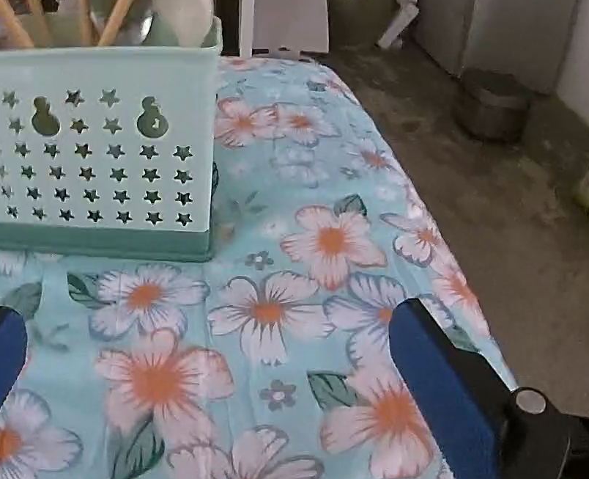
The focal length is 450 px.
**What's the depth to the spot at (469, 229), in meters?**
Somewhere near 1.17 m.

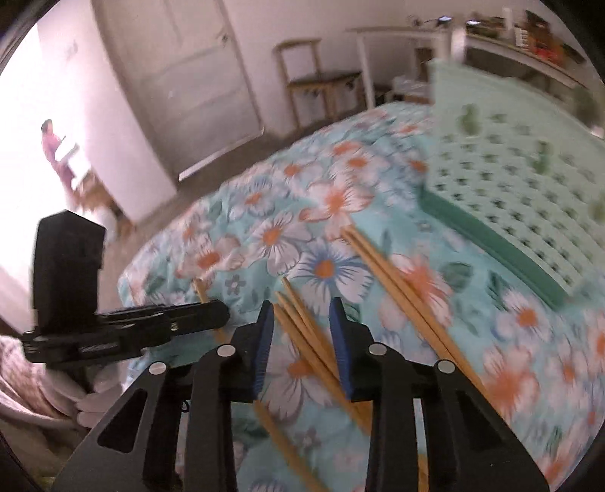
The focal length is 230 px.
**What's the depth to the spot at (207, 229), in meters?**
Somewhere near 0.25 m.

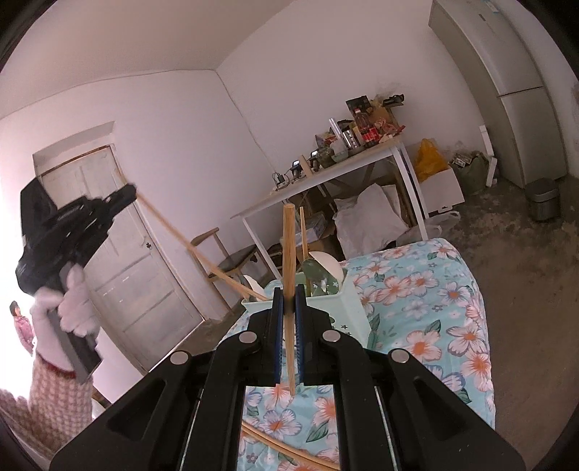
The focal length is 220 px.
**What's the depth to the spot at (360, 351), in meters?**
Somewhere near 0.07 m.

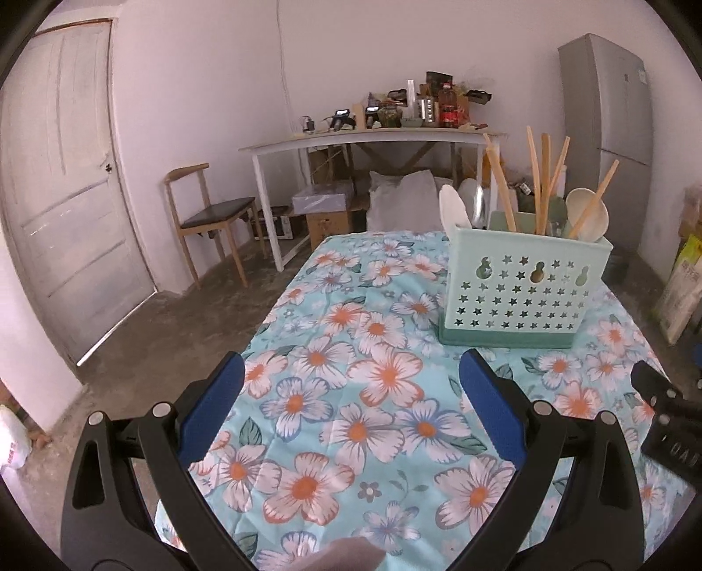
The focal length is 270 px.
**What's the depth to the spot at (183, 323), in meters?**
Somewhere near 1.17 m.

